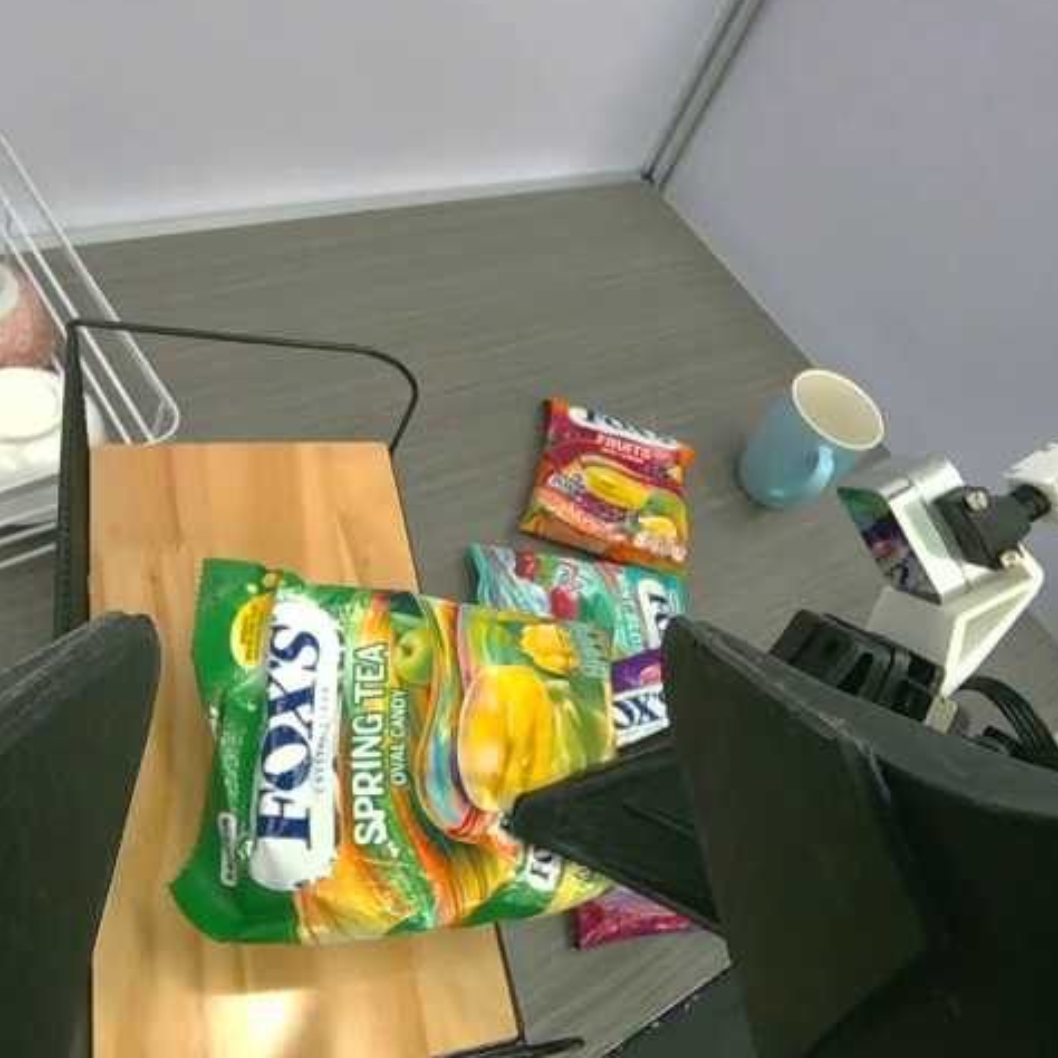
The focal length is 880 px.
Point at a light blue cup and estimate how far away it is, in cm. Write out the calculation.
Location: (815, 434)
Edge pixels: (751, 496), (858, 389)
Apparent size = √((858 - 751)² + (496 - 389)²) = 151 px
Real size ≈ 12.1 cm
Distance from the camera = focal length · real size / apparent size = 880 · 12.1 / 151 = 70.5 cm
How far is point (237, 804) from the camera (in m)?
0.277
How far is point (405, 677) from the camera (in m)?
0.304
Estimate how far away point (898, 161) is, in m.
0.816
